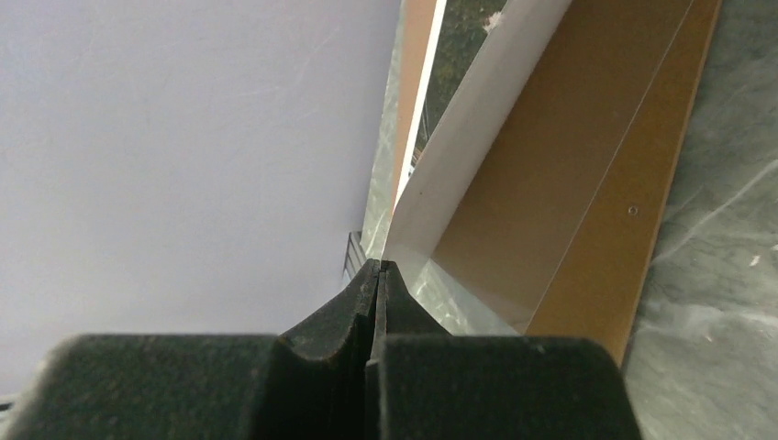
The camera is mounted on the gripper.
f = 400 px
What's the approach-axis offset to the plain brown backing board near <522, 249> from the fingertips?
a. 0.066 metres
b. 0.109 metres
Answer:
a
Relative to the gripper, is the plain brown backing board near <522, 249> on the left?
a. No
b. Yes
Answer:
a
